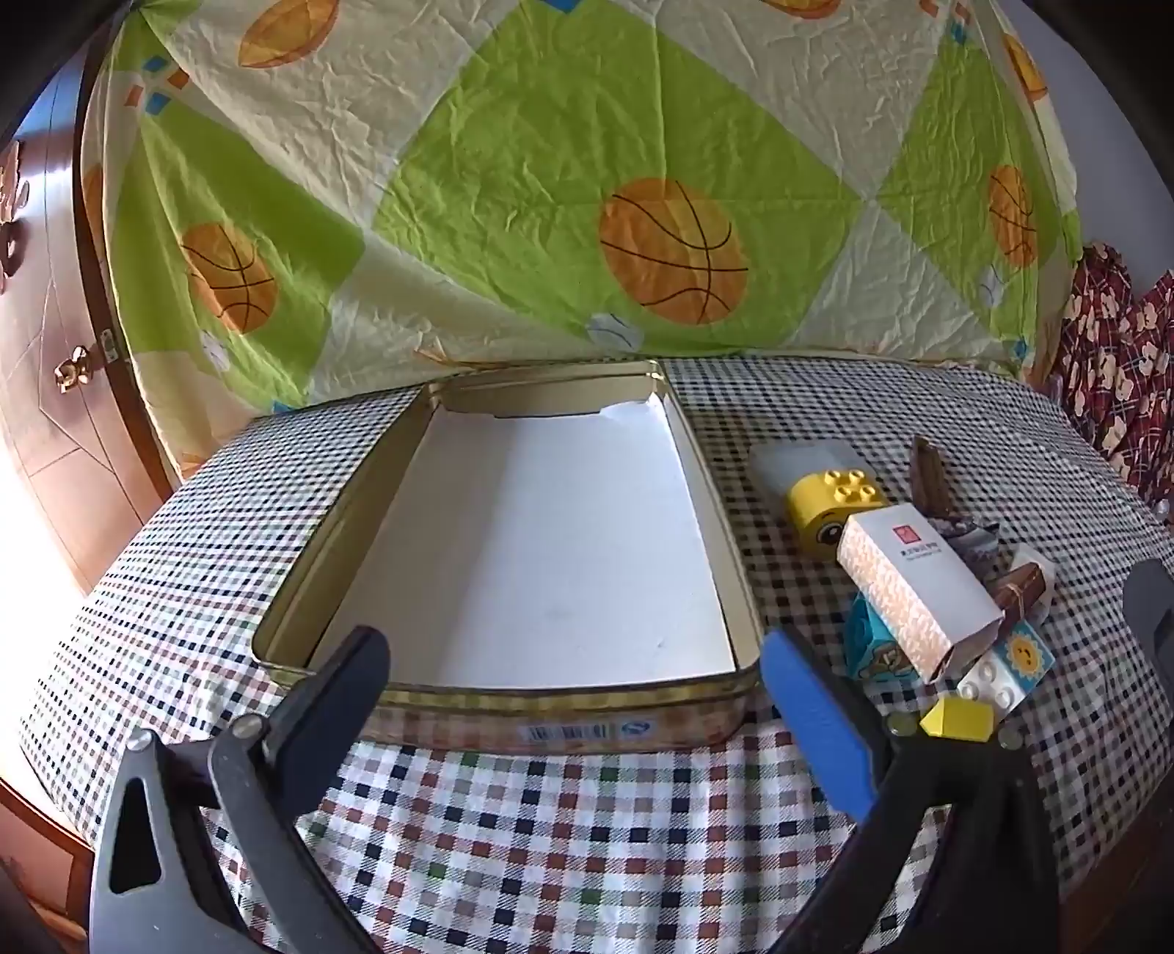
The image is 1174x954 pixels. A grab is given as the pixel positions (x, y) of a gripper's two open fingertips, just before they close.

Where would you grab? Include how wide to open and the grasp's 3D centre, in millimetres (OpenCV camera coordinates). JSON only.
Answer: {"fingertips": [[524, 796], [592, 677]], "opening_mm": 53, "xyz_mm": [-4, 81, 141]}

